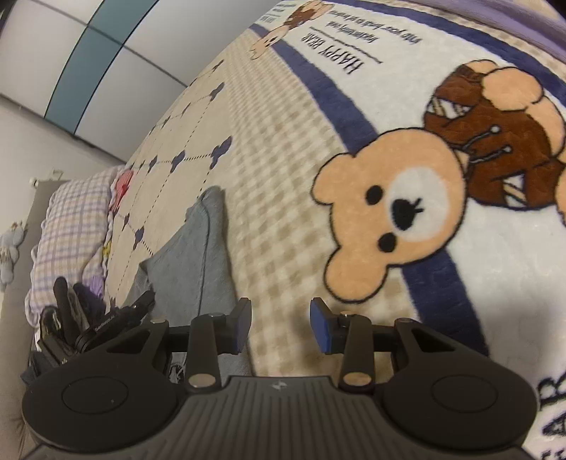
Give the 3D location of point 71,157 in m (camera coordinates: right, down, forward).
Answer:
(-1.424, -0.559, 1.314)

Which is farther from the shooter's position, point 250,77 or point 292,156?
point 250,77

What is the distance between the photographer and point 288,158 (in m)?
0.275

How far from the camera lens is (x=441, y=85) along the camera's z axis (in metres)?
0.163

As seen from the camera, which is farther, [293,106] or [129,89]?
[129,89]

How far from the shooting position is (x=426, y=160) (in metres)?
0.157

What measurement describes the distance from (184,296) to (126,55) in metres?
1.540

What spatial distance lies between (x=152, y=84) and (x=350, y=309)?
1.662 m

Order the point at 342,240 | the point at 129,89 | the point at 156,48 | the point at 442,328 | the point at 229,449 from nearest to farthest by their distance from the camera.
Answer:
1. the point at 229,449
2. the point at 442,328
3. the point at 342,240
4. the point at 156,48
5. the point at 129,89

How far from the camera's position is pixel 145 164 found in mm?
807

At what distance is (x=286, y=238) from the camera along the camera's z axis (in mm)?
230

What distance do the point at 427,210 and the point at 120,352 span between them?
0.575ft

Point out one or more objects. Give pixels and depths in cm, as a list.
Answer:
- bear blanket (283, 212): 24.6 cm

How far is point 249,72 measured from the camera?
49.2 centimetres

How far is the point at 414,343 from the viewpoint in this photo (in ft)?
0.220

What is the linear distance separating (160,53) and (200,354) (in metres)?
1.629

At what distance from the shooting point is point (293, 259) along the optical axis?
217 millimetres

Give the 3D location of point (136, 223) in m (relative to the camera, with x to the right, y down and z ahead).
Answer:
(-0.375, -0.043, 0.616)
